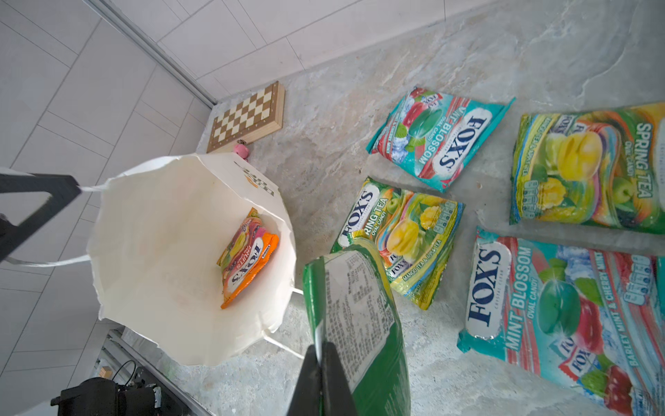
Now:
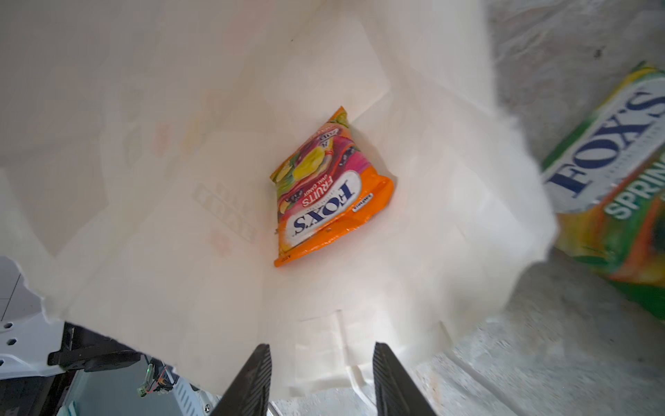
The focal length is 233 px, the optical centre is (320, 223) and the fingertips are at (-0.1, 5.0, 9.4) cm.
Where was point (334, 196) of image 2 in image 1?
[252, 255]
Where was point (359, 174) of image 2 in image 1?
[261, 237]
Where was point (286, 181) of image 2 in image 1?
[226, 260]
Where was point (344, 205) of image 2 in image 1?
[257, 256]
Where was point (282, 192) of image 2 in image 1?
[224, 267]
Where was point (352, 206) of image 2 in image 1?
[261, 255]
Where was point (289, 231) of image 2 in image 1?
[229, 285]
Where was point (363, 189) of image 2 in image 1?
[264, 244]
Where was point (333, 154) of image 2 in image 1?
[249, 233]
